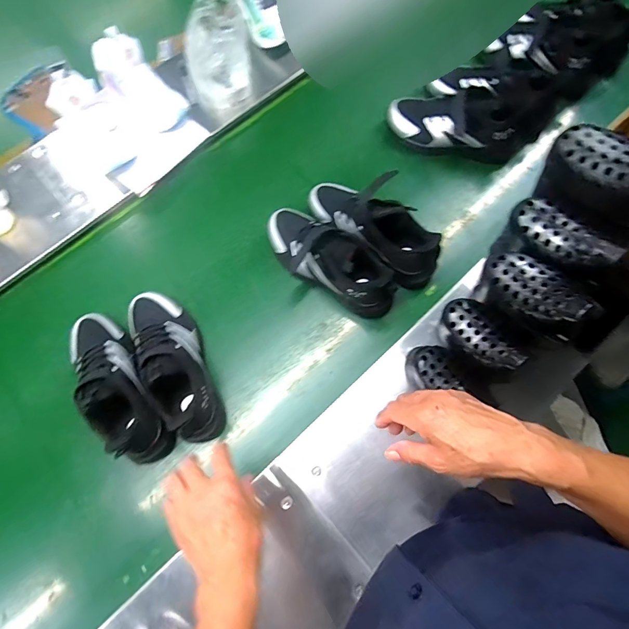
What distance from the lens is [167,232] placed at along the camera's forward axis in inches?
30.58

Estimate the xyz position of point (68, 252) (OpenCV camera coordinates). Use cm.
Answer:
(-47.4, -11.9, 74.9)

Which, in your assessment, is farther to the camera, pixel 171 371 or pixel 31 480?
pixel 31 480

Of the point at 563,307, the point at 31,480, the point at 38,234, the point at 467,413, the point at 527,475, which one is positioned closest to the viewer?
the point at 527,475

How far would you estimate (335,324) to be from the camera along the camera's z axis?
699mm

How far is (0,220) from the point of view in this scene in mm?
712

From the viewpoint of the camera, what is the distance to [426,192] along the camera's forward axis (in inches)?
32.19

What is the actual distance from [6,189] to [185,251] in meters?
0.358

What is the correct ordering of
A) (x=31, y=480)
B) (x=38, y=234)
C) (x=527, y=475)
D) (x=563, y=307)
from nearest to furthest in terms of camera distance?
(x=527, y=475)
(x=563, y=307)
(x=31, y=480)
(x=38, y=234)

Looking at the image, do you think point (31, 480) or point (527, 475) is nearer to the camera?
point (527, 475)

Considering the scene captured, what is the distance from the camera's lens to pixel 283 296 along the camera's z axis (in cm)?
71.5

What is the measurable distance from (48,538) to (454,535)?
597mm

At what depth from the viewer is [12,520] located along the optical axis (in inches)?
24.22

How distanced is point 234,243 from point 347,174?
0.282 m

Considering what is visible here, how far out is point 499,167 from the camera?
2.579 ft

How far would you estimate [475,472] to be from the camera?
0.343m

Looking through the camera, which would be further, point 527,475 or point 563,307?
point 563,307

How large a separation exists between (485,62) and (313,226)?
1.895 ft

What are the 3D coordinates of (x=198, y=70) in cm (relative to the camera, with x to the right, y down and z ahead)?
(-23.9, -50.1, 79.9)

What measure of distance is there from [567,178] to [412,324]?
12.50 inches

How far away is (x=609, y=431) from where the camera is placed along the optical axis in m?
1.312

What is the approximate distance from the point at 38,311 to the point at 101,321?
161mm

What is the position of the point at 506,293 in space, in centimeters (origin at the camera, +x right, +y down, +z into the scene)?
(24.6, -2.6, 49.7)
